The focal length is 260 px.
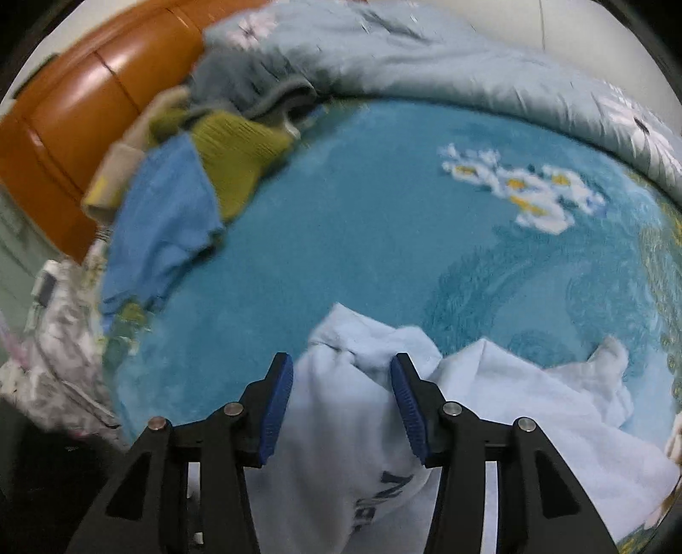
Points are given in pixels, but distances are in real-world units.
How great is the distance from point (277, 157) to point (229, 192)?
0.082 meters

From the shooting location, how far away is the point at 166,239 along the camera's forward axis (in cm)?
25.6

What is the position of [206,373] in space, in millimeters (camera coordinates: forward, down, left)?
(205, 72, 120)

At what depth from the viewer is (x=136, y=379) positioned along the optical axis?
0.749 feet

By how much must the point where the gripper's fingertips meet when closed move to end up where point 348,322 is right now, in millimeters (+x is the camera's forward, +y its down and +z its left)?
(17, -20, -4)

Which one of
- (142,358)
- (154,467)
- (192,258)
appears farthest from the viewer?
(192,258)

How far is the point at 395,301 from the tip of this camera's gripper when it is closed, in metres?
0.088

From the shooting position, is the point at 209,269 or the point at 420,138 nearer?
the point at 209,269

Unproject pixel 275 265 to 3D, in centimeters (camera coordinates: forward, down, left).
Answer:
(24.9, -2.7, 6.3)

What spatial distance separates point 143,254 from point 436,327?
1.076 feet

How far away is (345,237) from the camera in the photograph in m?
0.246

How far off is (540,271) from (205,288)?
12.97 inches

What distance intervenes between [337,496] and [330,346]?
7.6cm

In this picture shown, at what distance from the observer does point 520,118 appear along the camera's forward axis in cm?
28.6

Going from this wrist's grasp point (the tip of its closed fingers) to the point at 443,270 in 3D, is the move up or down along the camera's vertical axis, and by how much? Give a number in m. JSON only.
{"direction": "up", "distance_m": 0.055}

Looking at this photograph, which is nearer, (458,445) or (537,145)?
(458,445)

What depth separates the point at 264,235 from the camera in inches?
10.92

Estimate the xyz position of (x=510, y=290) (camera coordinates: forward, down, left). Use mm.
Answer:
(177, -2, -135)

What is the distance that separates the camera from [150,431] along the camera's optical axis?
0.058 m

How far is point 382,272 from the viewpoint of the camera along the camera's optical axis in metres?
0.217

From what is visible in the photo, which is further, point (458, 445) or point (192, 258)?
point (192, 258)

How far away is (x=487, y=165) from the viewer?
0.838 ft

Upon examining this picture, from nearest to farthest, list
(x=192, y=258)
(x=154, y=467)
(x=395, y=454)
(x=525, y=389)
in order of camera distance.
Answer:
(x=154, y=467), (x=395, y=454), (x=525, y=389), (x=192, y=258)

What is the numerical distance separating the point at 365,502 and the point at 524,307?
173 mm

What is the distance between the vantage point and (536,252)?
0.185m

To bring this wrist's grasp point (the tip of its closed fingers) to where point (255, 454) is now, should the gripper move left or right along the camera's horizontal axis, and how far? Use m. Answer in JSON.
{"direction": "left", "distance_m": 0.025}

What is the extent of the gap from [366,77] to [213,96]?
0.962ft
